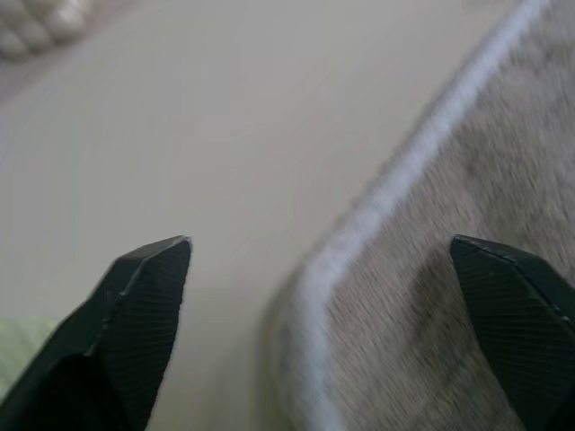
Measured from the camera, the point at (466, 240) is 8.7 centimeters away.
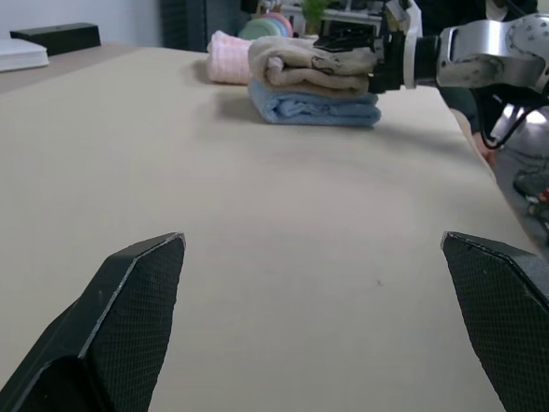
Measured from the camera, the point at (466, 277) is 8.8 centimeters away.
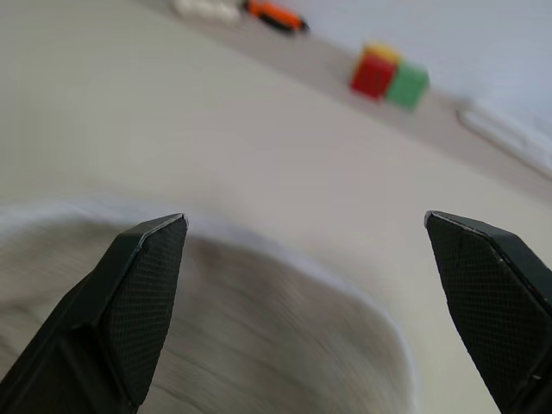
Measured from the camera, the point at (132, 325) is 6.5 centimeters away.
